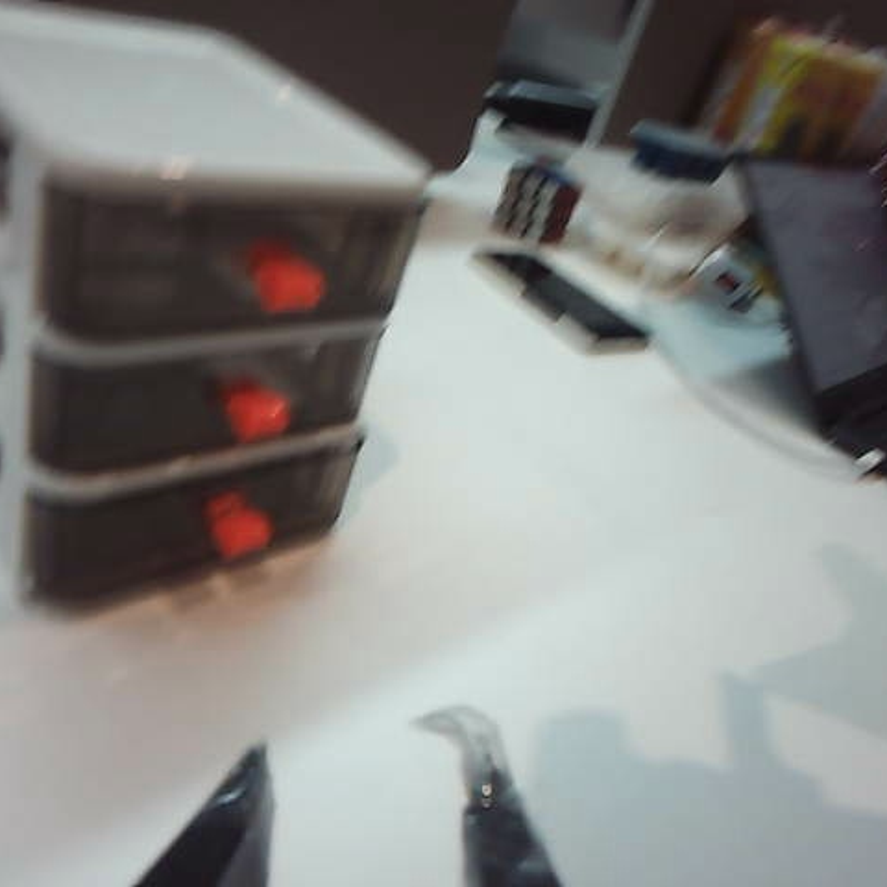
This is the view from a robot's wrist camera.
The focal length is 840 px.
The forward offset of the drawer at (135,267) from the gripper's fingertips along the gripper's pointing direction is 7.0 inches.
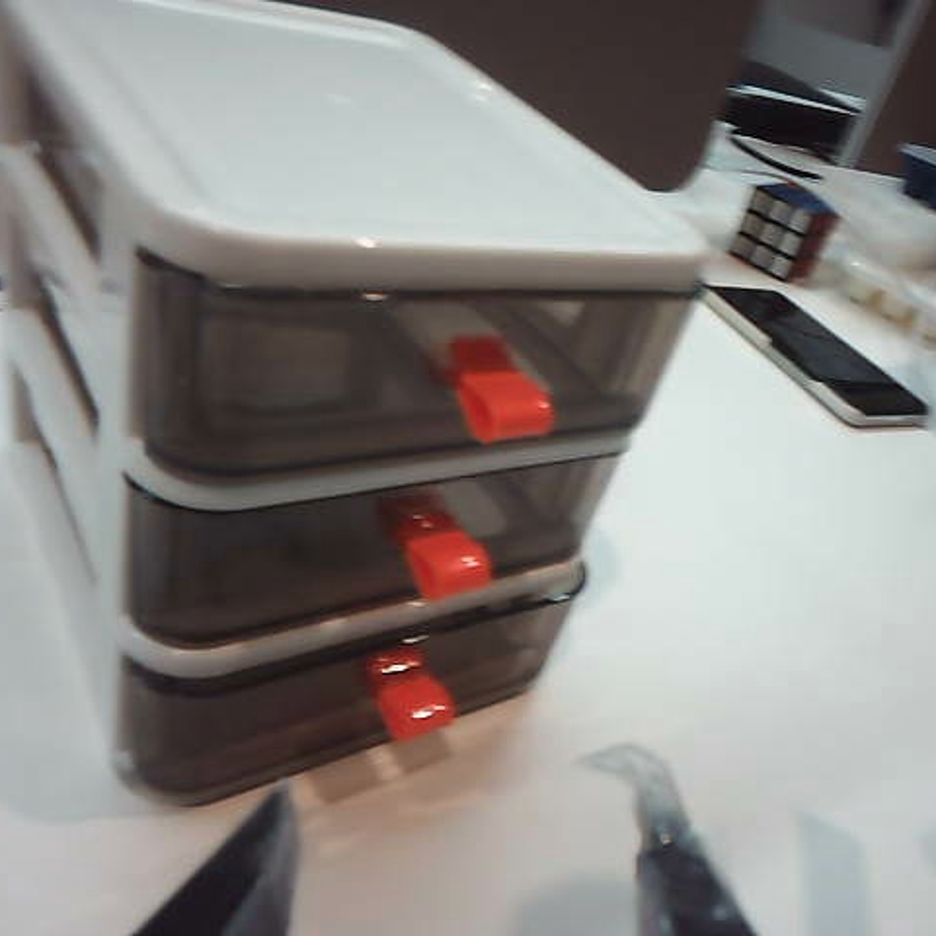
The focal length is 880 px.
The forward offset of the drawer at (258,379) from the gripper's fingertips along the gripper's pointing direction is 3.6 inches.
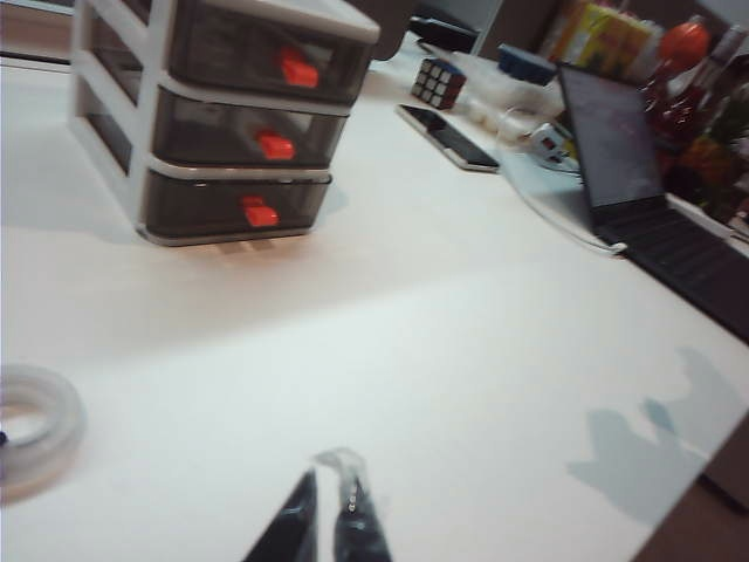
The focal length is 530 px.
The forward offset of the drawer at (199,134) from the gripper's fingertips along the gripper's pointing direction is 9.9 inches.
